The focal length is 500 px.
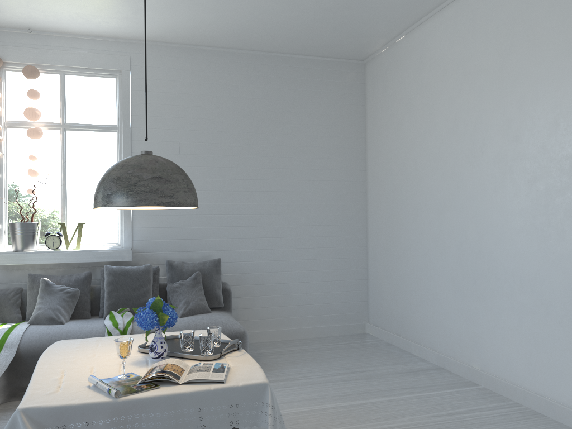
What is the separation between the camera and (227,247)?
6183 mm

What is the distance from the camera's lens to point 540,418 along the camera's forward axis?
12.3 ft

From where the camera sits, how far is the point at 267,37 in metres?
5.82

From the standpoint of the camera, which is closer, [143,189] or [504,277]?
[143,189]

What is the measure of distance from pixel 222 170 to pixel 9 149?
2.39m

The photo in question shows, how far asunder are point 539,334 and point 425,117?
2542 millimetres

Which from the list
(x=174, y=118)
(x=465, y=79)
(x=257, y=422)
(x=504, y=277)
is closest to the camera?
(x=257, y=422)

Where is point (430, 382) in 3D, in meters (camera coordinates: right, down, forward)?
(1.34, 1.48, 4.60)

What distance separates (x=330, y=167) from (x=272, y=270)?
1562mm

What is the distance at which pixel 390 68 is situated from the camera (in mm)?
6065

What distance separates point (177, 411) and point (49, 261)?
3712 millimetres

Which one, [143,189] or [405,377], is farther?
[405,377]

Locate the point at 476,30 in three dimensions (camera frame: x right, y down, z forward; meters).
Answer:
(1.74, -1.77, 4.53)

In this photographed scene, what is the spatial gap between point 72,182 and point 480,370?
4778mm

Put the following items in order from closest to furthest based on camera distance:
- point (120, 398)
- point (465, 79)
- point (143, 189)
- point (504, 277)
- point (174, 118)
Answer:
point (120, 398) < point (143, 189) < point (504, 277) < point (465, 79) < point (174, 118)

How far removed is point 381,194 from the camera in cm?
632

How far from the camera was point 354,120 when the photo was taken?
669 centimetres

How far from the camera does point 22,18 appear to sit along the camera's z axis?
5.21m

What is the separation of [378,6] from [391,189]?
2.10 m

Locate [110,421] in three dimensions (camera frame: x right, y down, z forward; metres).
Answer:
(-0.77, 0.87, 2.17)

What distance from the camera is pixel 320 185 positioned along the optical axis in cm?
655

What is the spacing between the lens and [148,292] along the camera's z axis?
17.3 ft

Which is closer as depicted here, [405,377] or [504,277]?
[504,277]
